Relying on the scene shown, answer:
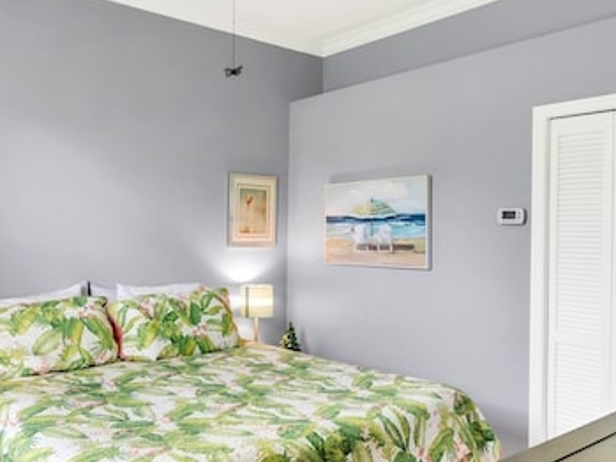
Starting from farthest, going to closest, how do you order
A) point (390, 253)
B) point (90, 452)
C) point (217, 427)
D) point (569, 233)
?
1. point (390, 253)
2. point (569, 233)
3. point (217, 427)
4. point (90, 452)

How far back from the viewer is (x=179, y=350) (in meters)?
3.24

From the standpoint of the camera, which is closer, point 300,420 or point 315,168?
point 300,420

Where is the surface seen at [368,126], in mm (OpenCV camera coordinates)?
(392, -713, 4225)

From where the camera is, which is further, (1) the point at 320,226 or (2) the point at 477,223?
(1) the point at 320,226

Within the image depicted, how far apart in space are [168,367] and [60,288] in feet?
3.10

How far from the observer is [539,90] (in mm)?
3440

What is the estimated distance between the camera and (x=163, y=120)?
397 centimetres

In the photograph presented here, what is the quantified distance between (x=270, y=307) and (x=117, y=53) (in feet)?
6.49

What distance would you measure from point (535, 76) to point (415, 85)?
75 centimetres

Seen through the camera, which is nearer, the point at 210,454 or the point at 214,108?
the point at 210,454

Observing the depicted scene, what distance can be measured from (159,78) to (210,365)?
6.53ft

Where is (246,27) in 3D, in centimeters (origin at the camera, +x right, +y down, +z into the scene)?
(-46, -147, 439)

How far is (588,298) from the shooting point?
3260 millimetres

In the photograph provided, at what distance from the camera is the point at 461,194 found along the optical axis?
12.3ft

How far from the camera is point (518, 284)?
349cm

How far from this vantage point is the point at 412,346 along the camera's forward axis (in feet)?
13.0

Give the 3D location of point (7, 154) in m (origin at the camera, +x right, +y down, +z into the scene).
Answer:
(-1.70, -0.44, 3.22)

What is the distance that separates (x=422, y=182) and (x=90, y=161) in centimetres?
207

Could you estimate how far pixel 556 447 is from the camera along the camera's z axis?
4.42ft

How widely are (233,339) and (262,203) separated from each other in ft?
4.30

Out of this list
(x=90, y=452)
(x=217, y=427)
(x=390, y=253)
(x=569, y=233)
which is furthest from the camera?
(x=390, y=253)

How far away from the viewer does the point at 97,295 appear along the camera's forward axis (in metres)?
3.54
